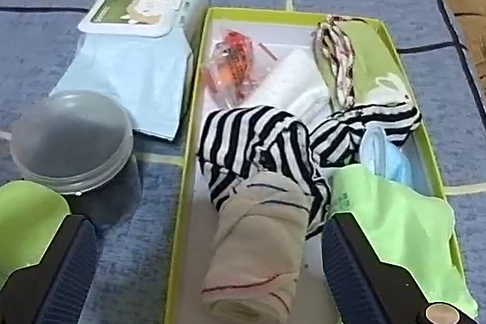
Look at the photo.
Input: narrower than 30 millimeters, the small plastic bag at [235, 67]? Yes or no?
Output: No.
Input: What's the depth of the small plastic bag at [235, 67] in this frame? Answer in a sentence.
Output: I'd say 331 millimeters.
